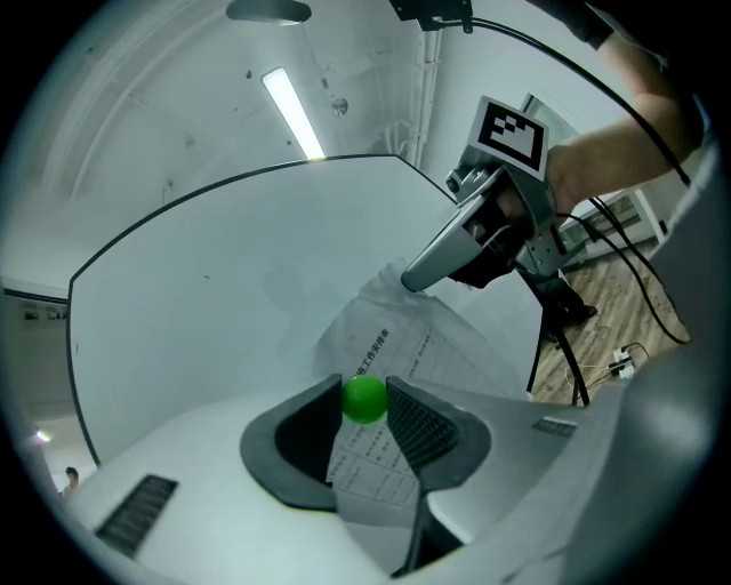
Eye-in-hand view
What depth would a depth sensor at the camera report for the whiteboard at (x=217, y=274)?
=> I'd say 225 mm.
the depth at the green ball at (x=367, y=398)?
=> Maybe 96 mm.
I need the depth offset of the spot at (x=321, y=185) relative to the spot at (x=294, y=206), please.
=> 53 mm behind.
